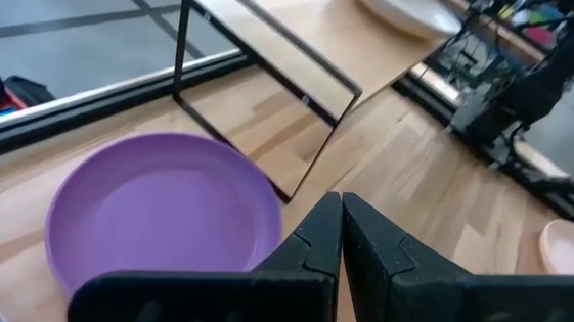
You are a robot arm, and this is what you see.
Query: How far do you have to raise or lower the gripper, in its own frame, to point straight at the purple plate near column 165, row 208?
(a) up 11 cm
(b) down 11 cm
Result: (b)
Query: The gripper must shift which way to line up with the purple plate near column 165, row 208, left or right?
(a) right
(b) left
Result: (b)
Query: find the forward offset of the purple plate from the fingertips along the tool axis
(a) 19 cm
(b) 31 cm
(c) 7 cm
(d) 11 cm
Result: (a)
